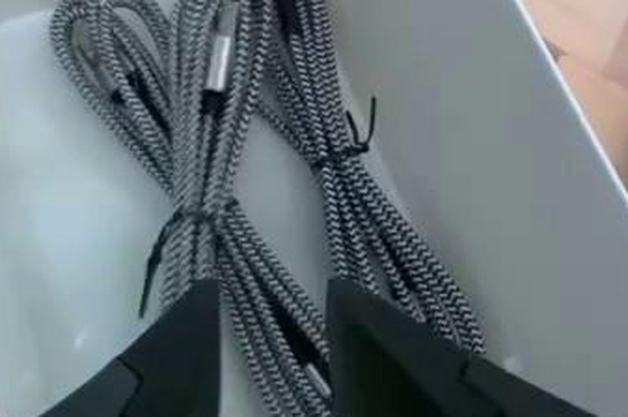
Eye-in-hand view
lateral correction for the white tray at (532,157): Right
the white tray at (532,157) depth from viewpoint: 14 cm
